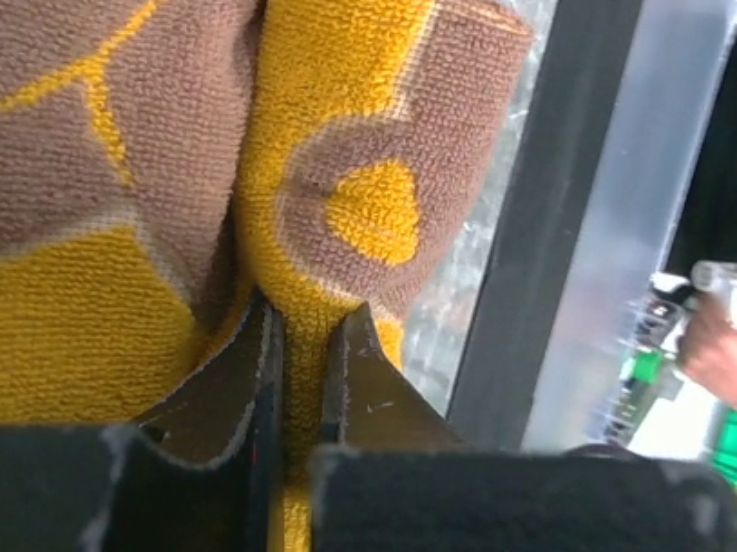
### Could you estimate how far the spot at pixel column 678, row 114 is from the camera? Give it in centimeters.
It's roughly 57.7 cm from the lens.

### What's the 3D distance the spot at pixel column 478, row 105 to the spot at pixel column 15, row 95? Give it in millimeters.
Around 77 mm, point to point.

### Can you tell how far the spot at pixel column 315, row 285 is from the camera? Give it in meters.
The depth is 0.127 m.

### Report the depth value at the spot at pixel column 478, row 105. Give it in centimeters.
Approximately 12.8 cm.

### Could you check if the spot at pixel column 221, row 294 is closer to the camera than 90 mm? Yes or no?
No.

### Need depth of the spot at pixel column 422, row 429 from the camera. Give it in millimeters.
About 81 mm from the camera.

